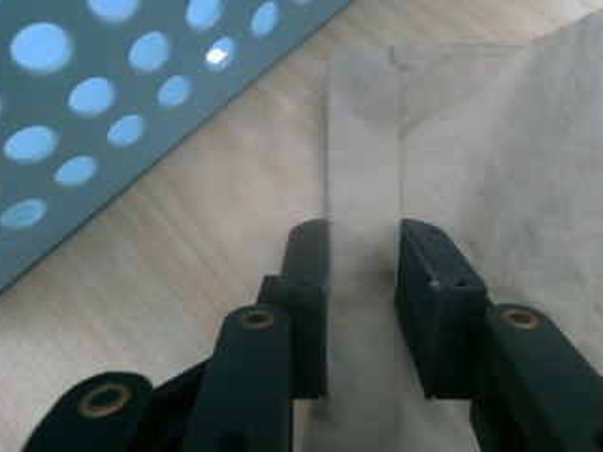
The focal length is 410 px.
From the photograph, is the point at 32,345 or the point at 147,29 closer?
the point at 147,29

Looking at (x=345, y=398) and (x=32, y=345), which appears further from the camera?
(x=32, y=345)

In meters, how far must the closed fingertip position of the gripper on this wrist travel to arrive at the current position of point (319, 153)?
0.031

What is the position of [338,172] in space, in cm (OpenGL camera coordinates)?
(0.9, 1.3, -9.9)

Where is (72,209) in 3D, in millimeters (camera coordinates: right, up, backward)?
(-59, 4, -110)

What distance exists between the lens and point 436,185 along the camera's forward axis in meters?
0.098

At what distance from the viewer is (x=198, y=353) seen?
11.0 cm

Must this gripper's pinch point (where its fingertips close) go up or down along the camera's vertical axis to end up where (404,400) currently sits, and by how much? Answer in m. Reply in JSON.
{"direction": "down", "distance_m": 0.030}

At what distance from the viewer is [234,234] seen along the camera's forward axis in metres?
0.117

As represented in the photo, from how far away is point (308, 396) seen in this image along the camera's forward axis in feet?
0.245

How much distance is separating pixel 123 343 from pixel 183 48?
7.6cm

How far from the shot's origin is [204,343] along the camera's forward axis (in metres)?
0.110

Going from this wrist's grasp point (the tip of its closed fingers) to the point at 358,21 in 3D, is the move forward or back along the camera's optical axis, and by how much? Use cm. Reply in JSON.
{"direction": "forward", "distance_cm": 1.9}

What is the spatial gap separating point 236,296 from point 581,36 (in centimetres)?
11.6

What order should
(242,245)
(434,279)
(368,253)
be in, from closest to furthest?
1. (434,279)
2. (368,253)
3. (242,245)

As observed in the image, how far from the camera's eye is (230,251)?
0.379 feet

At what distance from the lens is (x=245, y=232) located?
0.116 m

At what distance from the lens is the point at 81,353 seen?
0.112m

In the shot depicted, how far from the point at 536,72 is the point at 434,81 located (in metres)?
0.027

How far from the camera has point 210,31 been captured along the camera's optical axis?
96 mm

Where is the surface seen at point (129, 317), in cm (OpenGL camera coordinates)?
(-4.6, -2.5, -11.3)

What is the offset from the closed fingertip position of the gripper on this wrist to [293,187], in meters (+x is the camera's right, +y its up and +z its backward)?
(-0.018, 0.018, -0.007)

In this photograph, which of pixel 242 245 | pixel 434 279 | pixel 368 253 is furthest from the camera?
pixel 242 245

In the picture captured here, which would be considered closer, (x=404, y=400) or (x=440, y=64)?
(x=404, y=400)

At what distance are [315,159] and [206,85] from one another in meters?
0.035

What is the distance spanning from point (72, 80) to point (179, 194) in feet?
0.150
